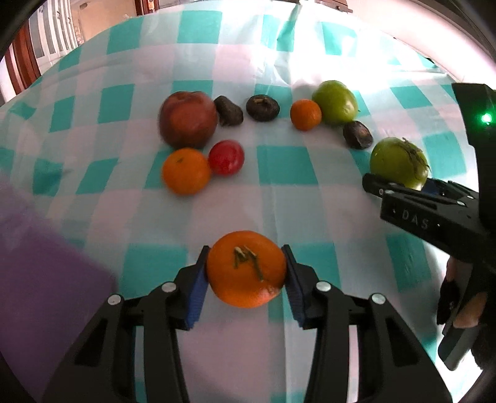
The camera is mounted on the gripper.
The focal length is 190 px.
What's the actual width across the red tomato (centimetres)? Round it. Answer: about 3 cm
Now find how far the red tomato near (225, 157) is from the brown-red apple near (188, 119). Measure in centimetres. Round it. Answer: about 5 cm
